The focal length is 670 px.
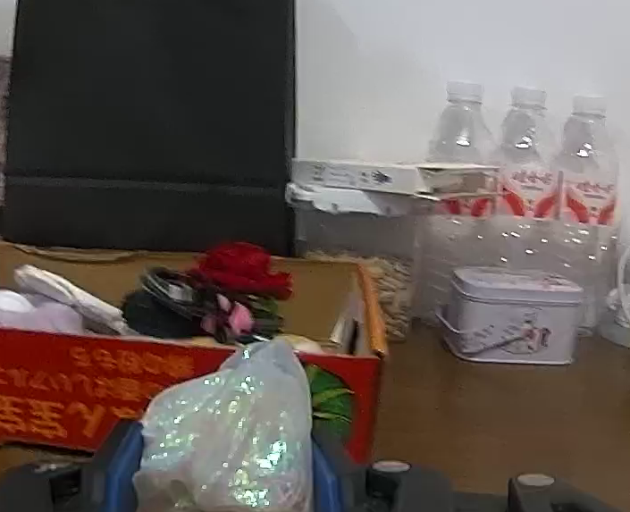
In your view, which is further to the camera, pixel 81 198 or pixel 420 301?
pixel 420 301

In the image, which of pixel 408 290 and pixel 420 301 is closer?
pixel 408 290

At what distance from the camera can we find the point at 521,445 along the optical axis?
37.3cm

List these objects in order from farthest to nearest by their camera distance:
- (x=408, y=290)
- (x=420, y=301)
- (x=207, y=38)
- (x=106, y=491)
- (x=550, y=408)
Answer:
1. (x=420, y=301)
2. (x=408, y=290)
3. (x=207, y=38)
4. (x=550, y=408)
5. (x=106, y=491)

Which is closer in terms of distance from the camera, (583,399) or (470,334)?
(583,399)

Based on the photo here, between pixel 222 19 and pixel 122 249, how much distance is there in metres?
0.21

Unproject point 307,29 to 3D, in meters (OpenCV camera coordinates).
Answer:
(-0.003, -0.219, 0.619)

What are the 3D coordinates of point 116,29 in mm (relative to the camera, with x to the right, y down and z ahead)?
(-163, -193, 520)

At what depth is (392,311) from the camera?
553mm

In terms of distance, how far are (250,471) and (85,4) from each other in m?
0.51

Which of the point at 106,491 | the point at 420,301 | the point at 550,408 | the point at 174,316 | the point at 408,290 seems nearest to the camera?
the point at 106,491

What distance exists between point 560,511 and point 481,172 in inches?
17.62

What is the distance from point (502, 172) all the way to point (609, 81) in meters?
0.17

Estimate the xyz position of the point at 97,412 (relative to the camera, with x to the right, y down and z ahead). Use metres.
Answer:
(-0.106, 0.077, 0.308)

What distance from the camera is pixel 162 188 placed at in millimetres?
535

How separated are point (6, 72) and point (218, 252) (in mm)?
338

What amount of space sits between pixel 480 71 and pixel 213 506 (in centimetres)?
57.8

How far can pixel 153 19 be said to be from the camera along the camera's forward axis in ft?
1.69

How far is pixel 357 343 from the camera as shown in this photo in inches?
15.28

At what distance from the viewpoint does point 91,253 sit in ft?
1.73

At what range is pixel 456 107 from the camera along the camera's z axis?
0.60m

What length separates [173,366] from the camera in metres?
0.30

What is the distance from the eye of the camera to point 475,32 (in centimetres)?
60.9
